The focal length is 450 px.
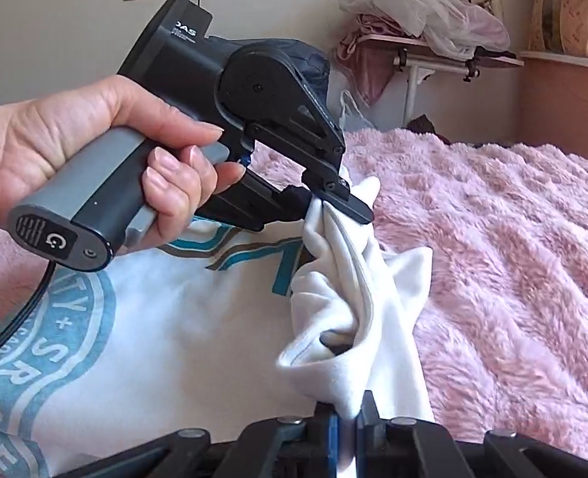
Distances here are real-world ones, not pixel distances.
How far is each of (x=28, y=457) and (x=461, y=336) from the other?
26.0 centimetres

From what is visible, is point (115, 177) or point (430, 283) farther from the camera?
point (430, 283)

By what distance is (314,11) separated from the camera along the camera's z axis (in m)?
1.56

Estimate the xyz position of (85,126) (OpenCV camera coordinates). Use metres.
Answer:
(-0.086, -0.048, 0.169)

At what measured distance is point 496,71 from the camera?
1502mm

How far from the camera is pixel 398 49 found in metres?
1.43

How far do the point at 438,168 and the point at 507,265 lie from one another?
327mm

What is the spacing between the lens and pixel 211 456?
0.08 m

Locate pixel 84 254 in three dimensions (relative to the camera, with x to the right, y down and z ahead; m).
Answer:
(-0.077, 0.004, 0.154)

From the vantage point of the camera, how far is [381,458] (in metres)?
0.09

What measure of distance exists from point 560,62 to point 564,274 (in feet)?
3.76

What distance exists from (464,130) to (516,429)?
1.57 m

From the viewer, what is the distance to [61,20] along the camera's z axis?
163.7 cm

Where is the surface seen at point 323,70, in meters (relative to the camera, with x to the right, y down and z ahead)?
(0.090, -0.583, 1.476)

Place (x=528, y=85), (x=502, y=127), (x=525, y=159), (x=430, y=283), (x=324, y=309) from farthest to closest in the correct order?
(x=502, y=127)
(x=528, y=85)
(x=525, y=159)
(x=430, y=283)
(x=324, y=309)

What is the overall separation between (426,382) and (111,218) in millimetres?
185

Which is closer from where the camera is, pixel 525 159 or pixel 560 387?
pixel 560 387

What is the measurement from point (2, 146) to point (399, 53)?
4.850ft

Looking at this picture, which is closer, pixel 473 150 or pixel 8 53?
pixel 473 150

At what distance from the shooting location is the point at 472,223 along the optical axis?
0.42 m

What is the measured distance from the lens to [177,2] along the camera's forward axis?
226mm

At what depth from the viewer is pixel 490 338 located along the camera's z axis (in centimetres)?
26.7

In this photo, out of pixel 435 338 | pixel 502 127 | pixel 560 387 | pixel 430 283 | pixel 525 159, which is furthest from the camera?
pixel 502 127
